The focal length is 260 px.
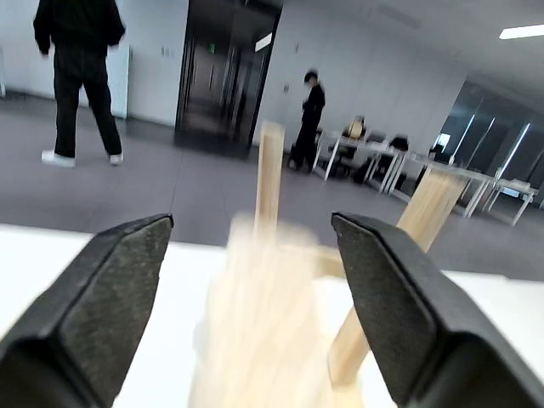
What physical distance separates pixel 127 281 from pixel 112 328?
0.47 inches

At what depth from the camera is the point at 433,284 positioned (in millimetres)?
59

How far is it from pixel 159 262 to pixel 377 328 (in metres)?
0.073

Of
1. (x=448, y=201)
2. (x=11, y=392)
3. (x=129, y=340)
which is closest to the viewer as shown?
(x=11, y=392)

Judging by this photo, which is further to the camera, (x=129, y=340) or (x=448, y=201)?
(x=448, y=201)

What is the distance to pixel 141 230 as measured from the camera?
7.9cm

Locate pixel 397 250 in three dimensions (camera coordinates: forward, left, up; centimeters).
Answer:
(6.5, -3.2, -0.9)

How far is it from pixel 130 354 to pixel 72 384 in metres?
0.017

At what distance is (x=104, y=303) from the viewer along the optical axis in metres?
0.064

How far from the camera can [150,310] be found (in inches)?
3.34

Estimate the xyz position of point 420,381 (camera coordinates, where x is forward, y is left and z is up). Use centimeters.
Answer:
(6.1, -3.6, -3.9)

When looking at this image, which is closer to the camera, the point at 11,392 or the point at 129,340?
the point at 11,392

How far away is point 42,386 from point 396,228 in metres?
0.093

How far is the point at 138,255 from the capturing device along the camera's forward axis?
77mm

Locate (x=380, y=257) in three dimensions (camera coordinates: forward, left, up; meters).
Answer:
(0.067, -0.029, -0.012)

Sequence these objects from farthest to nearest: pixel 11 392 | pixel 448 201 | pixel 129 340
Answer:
1. pixel 448 201
2. pixel 129 340
3. pixel 11 392

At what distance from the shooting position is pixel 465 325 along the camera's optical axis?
5.4cm

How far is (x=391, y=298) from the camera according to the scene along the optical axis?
0.064 meters

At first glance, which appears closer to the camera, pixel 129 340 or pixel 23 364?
pixel 23 364

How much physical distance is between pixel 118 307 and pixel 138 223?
0.083 ft

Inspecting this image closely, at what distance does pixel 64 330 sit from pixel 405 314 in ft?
0.250

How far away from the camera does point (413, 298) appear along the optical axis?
0.192 feet

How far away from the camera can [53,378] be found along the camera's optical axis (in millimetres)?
55
